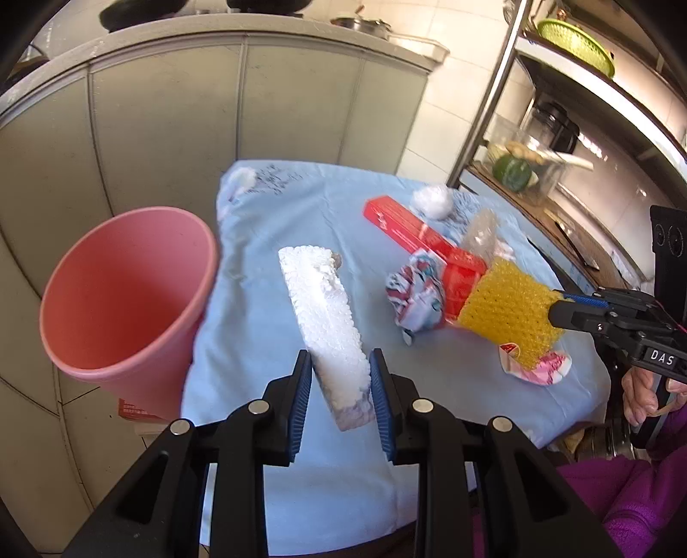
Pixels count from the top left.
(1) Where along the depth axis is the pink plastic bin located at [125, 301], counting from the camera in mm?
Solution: 288
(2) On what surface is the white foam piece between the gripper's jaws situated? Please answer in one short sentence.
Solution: It is on a surface covered with a light blue cloth.
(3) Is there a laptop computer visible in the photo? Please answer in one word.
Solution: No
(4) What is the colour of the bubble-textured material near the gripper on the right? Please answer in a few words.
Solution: Bright yellow
